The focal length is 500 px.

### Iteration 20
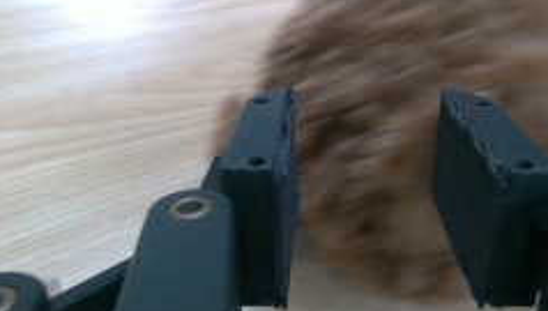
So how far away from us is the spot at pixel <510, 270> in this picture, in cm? around 7.9cm
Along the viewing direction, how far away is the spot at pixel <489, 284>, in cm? around 8.0cm

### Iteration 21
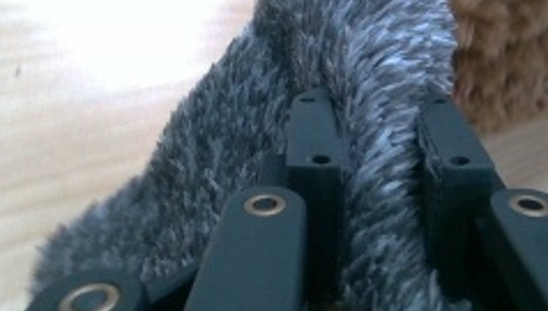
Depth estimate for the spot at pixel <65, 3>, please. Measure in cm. around 28.7cm
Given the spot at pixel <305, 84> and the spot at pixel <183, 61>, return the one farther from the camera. the spot at pixel <183, 61>
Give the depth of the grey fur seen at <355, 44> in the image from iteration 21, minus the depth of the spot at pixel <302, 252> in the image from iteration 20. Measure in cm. -10.0cm
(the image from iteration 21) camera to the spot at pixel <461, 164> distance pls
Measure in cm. around 7.9cm
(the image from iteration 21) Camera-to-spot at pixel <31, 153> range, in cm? around 21.6cm
